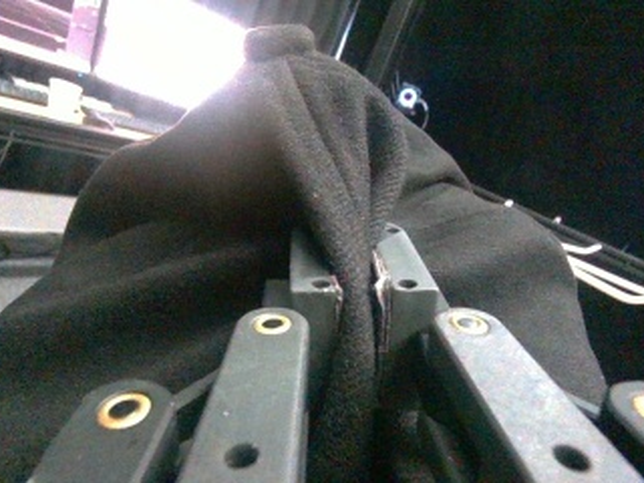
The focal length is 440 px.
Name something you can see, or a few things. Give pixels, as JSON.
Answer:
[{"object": "cap", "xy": [210, 250]}]

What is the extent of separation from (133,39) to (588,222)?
65.19 inches

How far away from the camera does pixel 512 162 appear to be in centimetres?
157.5

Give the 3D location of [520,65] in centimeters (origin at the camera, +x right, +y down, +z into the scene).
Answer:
(70.2, -62.5, 157.2)

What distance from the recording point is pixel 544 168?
1.503 meters

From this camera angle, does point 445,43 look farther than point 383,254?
Yes

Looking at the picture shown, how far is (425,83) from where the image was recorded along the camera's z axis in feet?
5.965

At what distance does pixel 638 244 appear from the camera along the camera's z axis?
130.7 centimetres

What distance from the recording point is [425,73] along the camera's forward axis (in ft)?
5.982

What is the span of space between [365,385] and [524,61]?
1774 mm

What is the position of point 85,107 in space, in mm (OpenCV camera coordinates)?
(-747, -423, 1343)

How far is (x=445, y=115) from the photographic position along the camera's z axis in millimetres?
1751

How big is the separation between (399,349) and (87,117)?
1353 millimetres

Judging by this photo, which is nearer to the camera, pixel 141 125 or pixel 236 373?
pixel 236 373

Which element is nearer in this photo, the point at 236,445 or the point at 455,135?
the point at 236,445

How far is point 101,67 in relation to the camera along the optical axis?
4.880 feet

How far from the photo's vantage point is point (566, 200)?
144.9cm

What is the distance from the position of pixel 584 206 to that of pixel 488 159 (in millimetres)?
365
